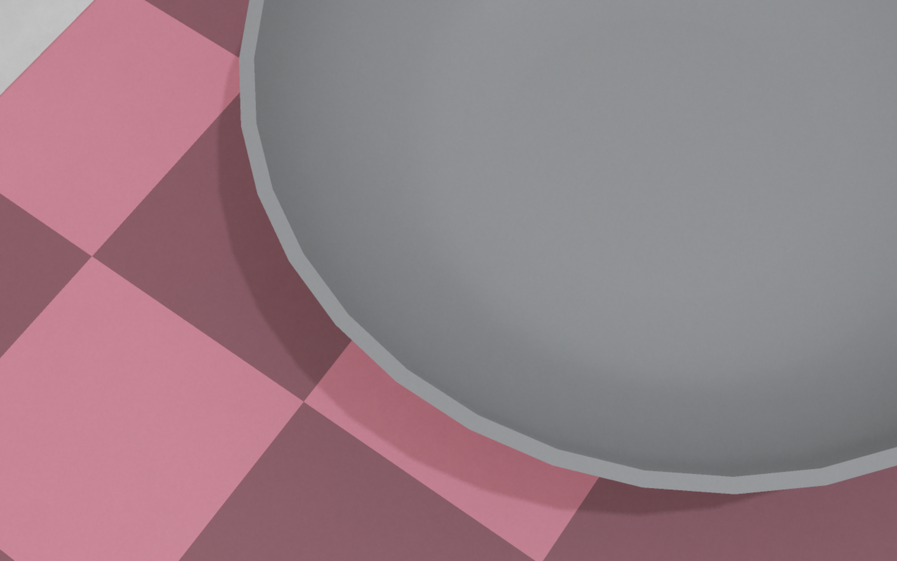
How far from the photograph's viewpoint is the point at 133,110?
11.77 inches

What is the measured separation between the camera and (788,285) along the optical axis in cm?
27.3

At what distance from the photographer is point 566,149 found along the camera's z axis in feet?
0.945

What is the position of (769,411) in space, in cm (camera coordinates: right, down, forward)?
(6.3, 2.6, 24.9)

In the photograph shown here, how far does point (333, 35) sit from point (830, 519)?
5.74 inches

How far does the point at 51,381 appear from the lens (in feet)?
0.889

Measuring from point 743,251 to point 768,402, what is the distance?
0.129 ft

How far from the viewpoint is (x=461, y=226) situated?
279 mm

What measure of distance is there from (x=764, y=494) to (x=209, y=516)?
112 mm

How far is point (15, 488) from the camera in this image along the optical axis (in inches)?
10.29

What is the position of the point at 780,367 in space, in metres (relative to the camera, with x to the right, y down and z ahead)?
(0.068, 0.018, 0.260)

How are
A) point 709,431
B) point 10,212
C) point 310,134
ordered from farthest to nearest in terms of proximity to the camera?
point 10,212
point 310,134
point 709,431

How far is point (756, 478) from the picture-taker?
216 millimetres

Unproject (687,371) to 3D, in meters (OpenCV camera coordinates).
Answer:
(0.049, 0.019, 0.262)

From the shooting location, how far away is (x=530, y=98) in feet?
0.964

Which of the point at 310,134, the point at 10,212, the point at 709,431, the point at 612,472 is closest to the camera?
the point at 612,472

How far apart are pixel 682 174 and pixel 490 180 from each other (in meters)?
0.043

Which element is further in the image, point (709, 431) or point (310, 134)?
point (310, 134)

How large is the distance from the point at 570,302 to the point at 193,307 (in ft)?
0.268

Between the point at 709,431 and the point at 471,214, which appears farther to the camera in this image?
the point at 471,214

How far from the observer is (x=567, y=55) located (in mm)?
298

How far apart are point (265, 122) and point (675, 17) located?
10.8 centimetres
